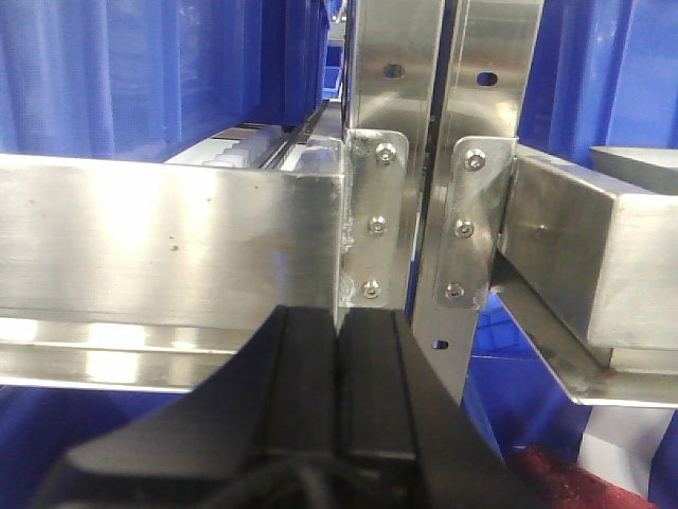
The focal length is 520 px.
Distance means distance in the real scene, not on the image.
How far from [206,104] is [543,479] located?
2.477 feet

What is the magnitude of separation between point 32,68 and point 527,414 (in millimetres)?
863

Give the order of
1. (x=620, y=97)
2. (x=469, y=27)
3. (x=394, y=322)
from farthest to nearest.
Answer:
(x=620, y=97) → (x=469, y=27) → (x=394, y=322)

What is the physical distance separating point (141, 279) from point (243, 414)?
0.156m

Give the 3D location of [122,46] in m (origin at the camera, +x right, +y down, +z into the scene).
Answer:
(-0.096, -0.087, 0.247)

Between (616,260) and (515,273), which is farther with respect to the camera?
(515,273)

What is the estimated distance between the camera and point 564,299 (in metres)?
0.262

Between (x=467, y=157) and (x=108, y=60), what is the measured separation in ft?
0.681

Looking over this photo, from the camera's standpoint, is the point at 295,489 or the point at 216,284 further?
the point at 216,284

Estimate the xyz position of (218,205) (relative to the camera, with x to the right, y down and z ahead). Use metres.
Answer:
(-0.042, -0.010, 0.204)

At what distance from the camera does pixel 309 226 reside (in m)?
0.208

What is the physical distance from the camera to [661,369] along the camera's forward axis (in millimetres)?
251

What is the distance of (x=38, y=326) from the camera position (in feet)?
0.732

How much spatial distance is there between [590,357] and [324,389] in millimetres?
232

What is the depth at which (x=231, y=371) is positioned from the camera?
0.084 m

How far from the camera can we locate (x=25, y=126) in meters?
0.229

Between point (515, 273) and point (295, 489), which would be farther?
point (515, 273)

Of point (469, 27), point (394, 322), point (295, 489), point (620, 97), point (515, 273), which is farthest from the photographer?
point (620, 97)

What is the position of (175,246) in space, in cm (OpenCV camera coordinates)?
(-6.0, 0.6, 20.8)

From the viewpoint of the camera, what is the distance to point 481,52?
0.980ft

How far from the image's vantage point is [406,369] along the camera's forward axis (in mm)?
89

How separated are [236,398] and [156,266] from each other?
147 mm

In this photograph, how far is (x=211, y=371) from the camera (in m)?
0.225
